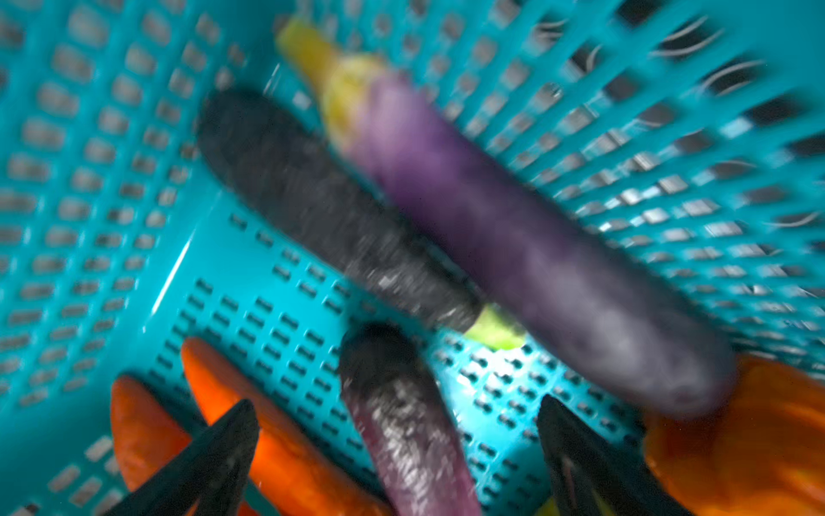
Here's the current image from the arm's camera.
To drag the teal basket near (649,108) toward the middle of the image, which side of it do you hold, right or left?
left
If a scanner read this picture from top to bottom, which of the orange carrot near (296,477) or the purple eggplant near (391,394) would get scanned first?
the purple eggplant
